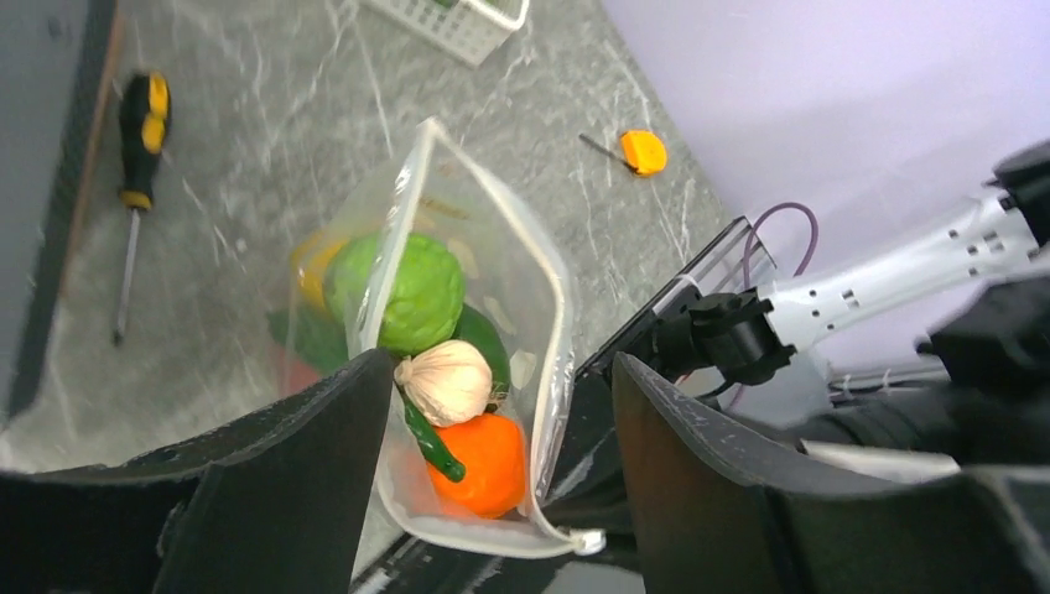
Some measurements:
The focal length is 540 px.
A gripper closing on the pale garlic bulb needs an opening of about 1.7 in.
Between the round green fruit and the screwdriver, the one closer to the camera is the round green fruit.
